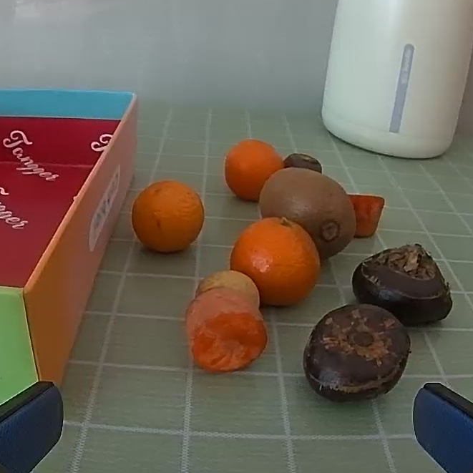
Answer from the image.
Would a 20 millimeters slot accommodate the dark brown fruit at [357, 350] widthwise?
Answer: No
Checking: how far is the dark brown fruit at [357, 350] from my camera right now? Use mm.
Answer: Maybe 196 millimeters.
